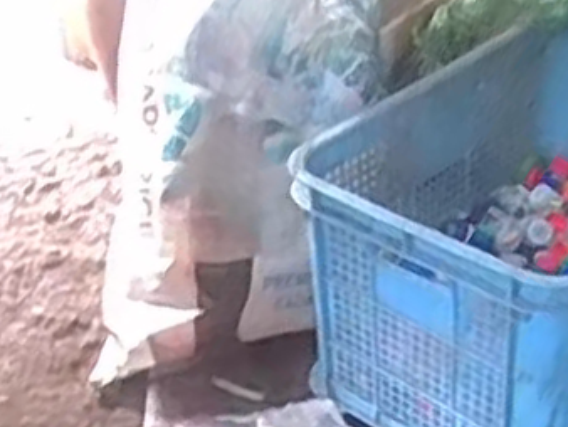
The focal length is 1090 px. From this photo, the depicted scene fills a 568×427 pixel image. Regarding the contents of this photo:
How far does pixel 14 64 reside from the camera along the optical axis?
2.049 meters

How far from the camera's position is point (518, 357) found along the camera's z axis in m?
0.976

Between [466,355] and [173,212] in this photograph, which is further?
[173,212]

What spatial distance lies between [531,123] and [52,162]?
760 mm

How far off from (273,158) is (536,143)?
43.5 centimetres

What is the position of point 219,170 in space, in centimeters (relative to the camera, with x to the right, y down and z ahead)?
(-7.2, -4.8, 123.5)

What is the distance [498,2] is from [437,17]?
8.5 cm

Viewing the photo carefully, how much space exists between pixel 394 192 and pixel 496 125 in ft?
0.672

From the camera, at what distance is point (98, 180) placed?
1700mm

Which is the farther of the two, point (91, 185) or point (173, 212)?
point (91, 185)

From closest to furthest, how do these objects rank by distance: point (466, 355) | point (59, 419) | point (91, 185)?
point (466, 355) → point (59, 419) → point (91, 185)

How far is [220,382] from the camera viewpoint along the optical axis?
1284 mm

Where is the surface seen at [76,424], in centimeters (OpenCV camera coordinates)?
(-23.3, 23.7, 122.9)

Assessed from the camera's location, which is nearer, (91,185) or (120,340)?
(120,340)

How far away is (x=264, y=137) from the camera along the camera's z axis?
48.50 inches

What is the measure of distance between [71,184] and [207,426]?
608mm

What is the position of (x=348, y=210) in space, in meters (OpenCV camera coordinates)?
(0.063, -0.002, 1.056)

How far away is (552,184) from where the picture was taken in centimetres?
142.3

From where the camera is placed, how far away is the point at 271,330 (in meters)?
1.275

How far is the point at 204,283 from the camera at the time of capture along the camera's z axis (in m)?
1.244

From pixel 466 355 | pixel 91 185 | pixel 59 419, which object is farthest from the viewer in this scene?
pixel 91 185

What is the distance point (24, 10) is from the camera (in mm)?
2177

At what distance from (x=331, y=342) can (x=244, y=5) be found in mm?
385
